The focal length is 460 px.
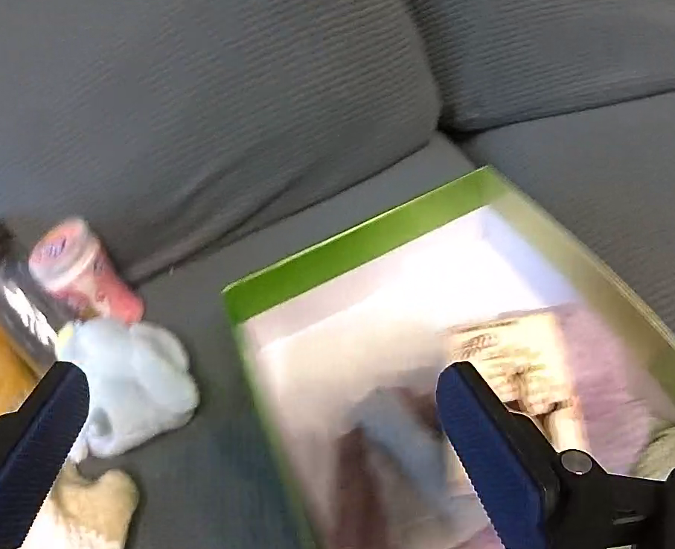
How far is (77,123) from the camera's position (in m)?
0.32

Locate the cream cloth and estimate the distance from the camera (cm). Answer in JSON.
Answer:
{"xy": [74, 540], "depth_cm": 21.5}

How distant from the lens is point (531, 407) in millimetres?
164

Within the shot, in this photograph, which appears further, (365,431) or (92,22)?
(92,22)

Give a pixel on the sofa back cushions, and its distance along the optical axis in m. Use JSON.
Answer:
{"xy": [149, 48], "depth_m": 0.310}

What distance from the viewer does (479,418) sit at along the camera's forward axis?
9.3 centimetres

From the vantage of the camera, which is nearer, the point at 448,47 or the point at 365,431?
the point at 365,431

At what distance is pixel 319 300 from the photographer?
0.31 meters

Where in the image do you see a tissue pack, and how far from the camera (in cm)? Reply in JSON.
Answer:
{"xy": [506, 354], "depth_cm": 18.4}

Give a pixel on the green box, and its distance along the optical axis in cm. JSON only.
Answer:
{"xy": [417, 220], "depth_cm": 30.4}

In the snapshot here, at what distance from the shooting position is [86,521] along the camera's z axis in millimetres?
226

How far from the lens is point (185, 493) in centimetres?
26.7

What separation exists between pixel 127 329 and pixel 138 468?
102mm

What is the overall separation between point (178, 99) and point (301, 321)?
0.656 feet

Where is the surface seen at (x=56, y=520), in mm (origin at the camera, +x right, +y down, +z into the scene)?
(-167, 161, 220)

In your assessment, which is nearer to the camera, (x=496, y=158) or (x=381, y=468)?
(x=381, y=468)

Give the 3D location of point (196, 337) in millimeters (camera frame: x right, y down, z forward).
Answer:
(-114, 53, 360)

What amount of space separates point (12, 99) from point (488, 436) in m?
0.42

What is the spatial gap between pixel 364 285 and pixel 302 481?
0.14 metres

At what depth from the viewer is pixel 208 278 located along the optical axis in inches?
15.98

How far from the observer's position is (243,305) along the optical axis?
28.8cm
